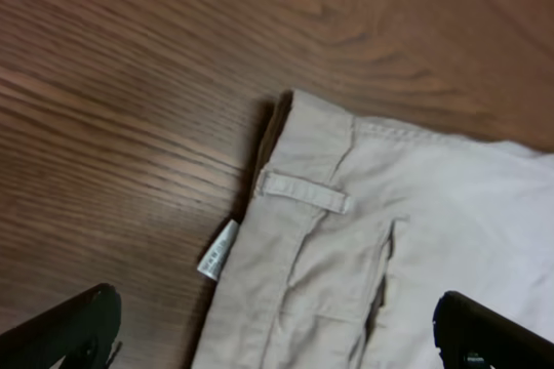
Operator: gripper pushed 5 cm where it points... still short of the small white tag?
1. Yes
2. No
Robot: 1.
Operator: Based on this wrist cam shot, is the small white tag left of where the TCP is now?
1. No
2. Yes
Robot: 2.
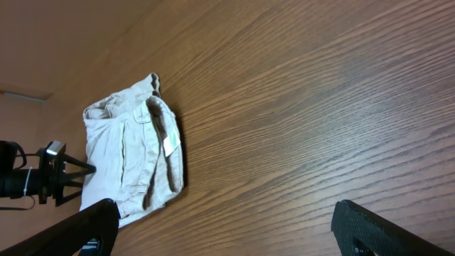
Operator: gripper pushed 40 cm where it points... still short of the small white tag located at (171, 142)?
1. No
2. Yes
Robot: 1.
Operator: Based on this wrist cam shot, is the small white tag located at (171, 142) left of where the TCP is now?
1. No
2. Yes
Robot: 2.
